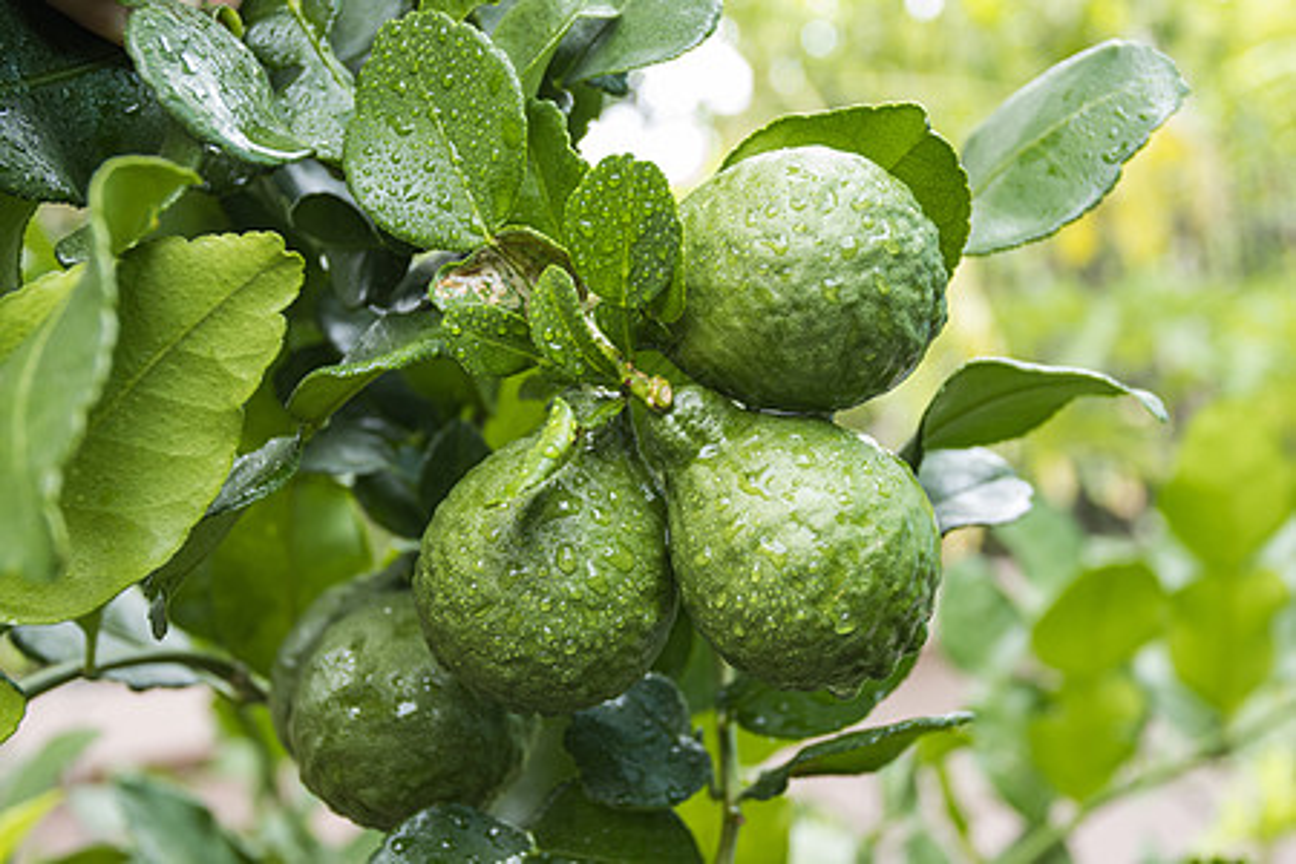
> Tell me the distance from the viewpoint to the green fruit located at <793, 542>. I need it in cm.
34.8
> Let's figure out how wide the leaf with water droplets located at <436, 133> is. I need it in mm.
35
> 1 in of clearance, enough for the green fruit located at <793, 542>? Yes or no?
No
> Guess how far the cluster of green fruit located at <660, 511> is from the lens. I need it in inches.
14.8
